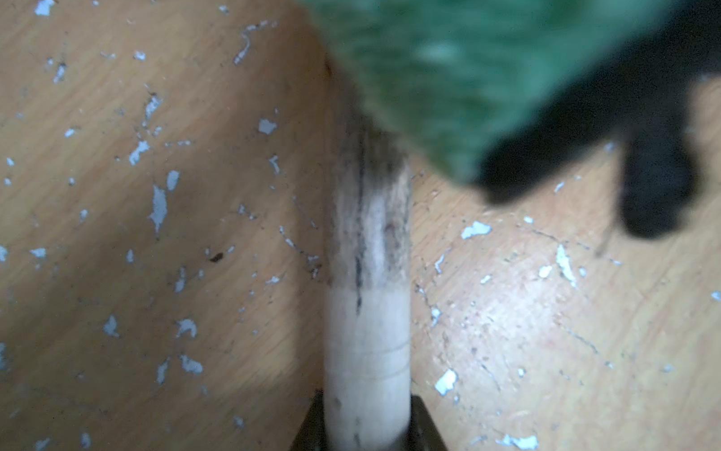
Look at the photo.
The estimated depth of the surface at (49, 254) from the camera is 105mm.
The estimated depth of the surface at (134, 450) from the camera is 98mm.
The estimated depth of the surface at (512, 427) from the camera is 98mm.
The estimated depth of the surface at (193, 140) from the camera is 108mm.
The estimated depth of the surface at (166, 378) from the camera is 100mm.
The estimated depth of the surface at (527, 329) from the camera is 101mm.
